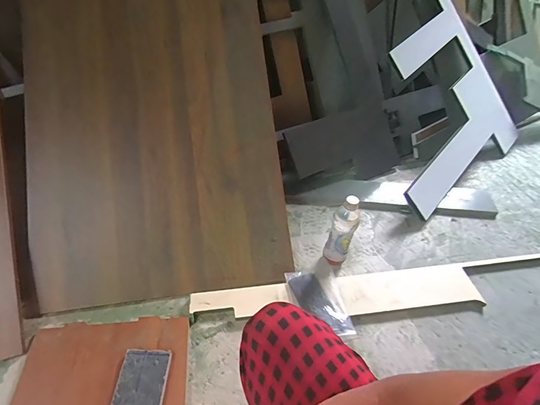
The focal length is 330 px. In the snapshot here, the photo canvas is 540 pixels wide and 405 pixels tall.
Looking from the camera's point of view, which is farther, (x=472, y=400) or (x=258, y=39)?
(x=258, y=39)

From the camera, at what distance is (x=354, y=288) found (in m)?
0.852

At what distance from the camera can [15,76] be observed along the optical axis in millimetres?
946

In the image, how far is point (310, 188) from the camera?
112.0 cm

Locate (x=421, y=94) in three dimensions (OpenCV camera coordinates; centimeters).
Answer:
(56.2, -40.4, 128.2)

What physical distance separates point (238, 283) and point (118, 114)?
0.551 metres

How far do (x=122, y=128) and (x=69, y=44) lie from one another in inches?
10.75

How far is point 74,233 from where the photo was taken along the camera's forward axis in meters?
0.806

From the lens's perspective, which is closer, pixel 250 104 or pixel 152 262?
pixel 152 262

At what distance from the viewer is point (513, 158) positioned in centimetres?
128.6

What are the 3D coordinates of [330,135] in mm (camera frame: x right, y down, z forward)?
(200, -225, 1136)

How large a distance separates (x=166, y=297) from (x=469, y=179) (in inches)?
42.50

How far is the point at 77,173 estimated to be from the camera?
2.682ft

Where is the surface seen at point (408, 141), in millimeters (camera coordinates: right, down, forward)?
(513, -228, 1272)

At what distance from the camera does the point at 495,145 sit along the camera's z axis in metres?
1.328

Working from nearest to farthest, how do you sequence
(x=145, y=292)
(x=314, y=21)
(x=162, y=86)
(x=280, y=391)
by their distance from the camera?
(x=280, y=391), (x=145, y=292), (x=162, y=86), (x=314, y=21)

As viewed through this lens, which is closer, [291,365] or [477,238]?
[291,365]

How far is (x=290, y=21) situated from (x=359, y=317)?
96.6 centimetres

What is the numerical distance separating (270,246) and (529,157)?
1.085 m

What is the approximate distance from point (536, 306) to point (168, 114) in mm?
1060

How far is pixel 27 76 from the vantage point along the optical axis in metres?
0.844

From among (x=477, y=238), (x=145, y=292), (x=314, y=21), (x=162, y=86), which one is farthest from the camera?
(x=314, y=21)

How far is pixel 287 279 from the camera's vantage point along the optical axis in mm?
867
